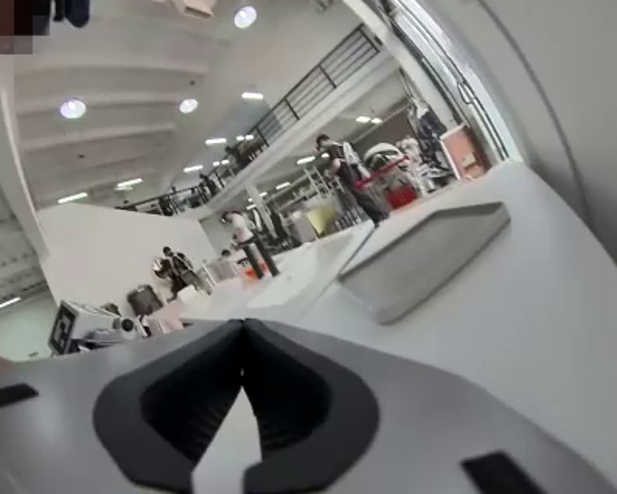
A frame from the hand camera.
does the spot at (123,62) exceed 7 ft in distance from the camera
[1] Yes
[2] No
[1] Yes
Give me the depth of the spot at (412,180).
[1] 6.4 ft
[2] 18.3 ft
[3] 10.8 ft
[1] 6.4 ft
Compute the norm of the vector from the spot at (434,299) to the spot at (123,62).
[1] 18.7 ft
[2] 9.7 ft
[1] 18.7 ft
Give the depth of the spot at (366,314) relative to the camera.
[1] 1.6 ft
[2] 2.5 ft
[1] 1.6 ft
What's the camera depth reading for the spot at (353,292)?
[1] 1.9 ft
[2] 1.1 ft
[1] 1.9 ft
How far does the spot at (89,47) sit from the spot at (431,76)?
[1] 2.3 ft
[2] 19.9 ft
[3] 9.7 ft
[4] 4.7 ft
[2] 19.9 ft
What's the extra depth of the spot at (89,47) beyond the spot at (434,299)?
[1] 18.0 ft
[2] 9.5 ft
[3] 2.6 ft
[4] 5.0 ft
[4] 5.0 ft
